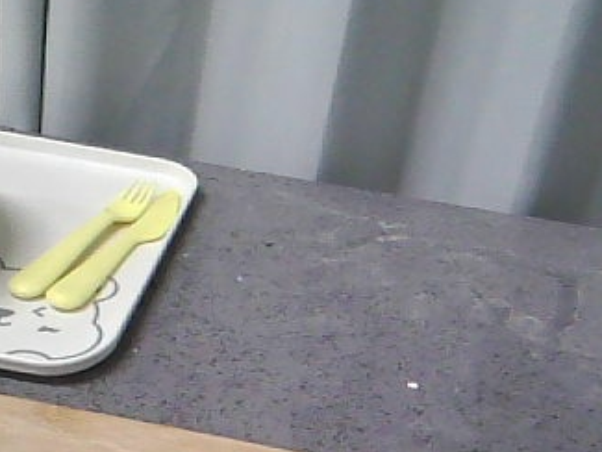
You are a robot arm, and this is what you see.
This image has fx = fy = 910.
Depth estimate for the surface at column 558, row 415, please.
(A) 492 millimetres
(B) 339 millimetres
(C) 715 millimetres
A
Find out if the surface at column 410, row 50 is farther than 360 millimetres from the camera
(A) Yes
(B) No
A
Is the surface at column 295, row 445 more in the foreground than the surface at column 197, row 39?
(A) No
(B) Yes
B
